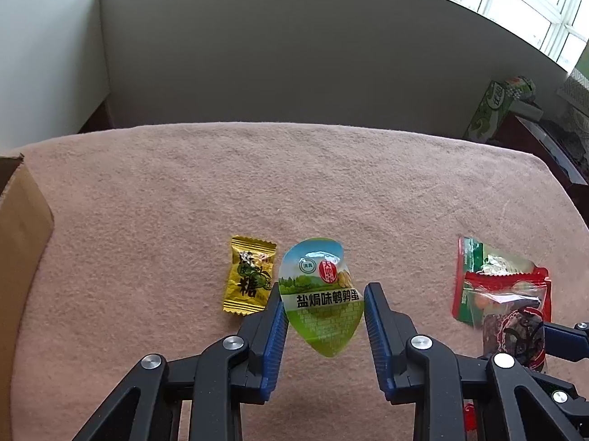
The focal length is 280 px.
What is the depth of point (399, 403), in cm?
6.5
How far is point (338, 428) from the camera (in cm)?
10.8
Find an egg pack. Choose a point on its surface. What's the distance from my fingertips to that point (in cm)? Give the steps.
Where the fingertips would meet: pixel (326, 290), depth ≈ 13.1 cm
Egg pack: pixel (321, 294), depth ≈ 10.5 cm
Forward = object depth - fingertip depth = 10.5 - 13.1 = -2.6 cm
Right of the fingertips ≈ -0.2 cm
Down from the fingertips ≈ -0.5 cm
Distance = √(forward² + right² + down²) = √((-2.6)² + (-0.2)² + (-0.5)²) = 2.7 cm
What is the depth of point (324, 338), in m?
0.103
